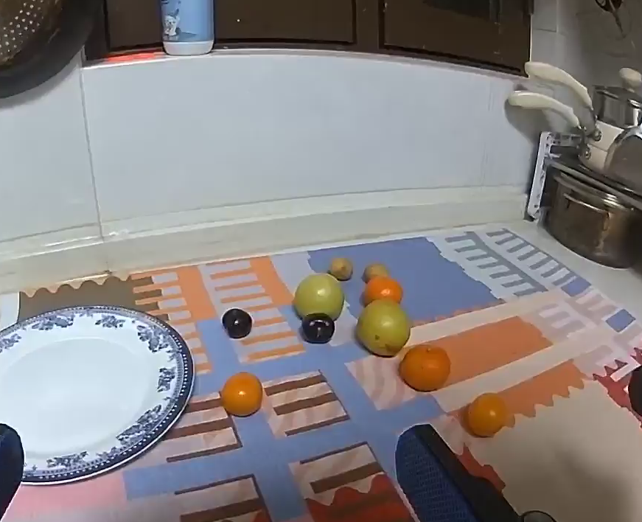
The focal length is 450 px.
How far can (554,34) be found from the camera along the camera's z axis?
2.222 ft

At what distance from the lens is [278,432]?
1.013 feet

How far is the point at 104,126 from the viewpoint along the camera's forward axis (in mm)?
433

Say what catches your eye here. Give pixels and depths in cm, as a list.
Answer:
- patterned mat (363, 506): 25.8 cm

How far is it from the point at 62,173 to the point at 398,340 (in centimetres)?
38.8

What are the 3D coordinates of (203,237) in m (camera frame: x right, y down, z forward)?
(-0.139, -0.029, 0.529)

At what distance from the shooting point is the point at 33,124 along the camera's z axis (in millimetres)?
393

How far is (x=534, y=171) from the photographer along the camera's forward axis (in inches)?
30.47

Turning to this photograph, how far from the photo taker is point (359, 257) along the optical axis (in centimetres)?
57.4

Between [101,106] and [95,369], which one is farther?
[101,106]

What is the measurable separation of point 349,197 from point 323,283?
217 mm

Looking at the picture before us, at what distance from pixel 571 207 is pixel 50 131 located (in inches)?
29.37

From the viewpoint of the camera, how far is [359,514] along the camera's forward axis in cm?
25.4

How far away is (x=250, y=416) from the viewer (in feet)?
1.052

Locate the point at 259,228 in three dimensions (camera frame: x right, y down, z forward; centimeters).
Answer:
(-7.6, -4.0, 55.8)

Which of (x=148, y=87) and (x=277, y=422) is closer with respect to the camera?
(x=277, y=422)

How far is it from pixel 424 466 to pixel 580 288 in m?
0.568

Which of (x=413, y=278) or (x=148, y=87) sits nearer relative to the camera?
(x=148, y=87)
